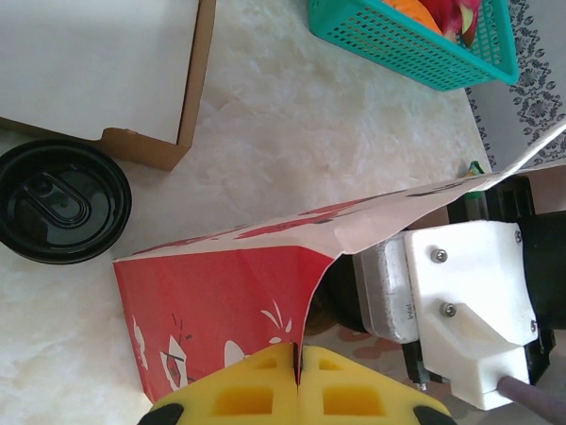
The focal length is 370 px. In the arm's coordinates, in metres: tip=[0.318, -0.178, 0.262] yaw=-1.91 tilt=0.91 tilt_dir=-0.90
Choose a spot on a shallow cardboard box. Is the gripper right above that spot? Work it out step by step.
Shallow cardboard box: at (94, 66)
Spot straight below the gripper: (206, 354)
Error right in the picture: about -0.052 m
Error up in the picture: about 0.223 m
Picture right, in the arm's axes = (cos(yaw), sin(yaw)) = (cos(-1.91), sin(-1.91)) = (-0.333, -0.943)
Picture up, in the arm's axes = (-sin(yaw), cos(yaw)) = (0.943, -0.333)
Move = error right * picture right + error up * picture up = -0.052 * (-0.333, -0.943) + 0.223 * (0.943, -0.333) = (0.228, -0.025) m
Target = tip + move = (0.318, -0.178) + (0.228, -0.025) = (0.546, -0.203) m
Distance to move = sqrt(0.228^2 + (-0.025)^2) = 0.229 m
Lined up (within 0.02 m)? 0.229 >= 0.02, so no
